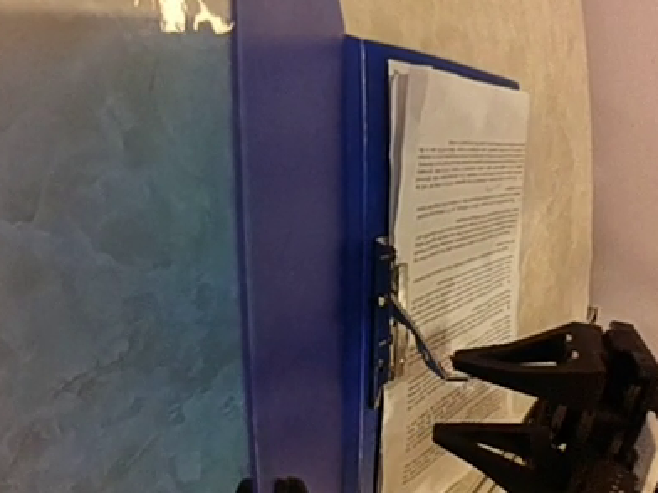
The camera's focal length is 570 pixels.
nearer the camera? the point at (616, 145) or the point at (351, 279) the point at (351, 279)
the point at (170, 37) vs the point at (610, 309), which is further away the point at (610, 309)
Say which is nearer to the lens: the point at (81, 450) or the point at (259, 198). the point at (81, 450)
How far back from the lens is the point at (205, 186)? ~211 millimetres
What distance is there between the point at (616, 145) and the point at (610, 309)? ~242 millimetres
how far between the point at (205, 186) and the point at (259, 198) ~29 millimetres
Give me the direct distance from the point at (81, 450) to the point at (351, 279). ~161 millimetres
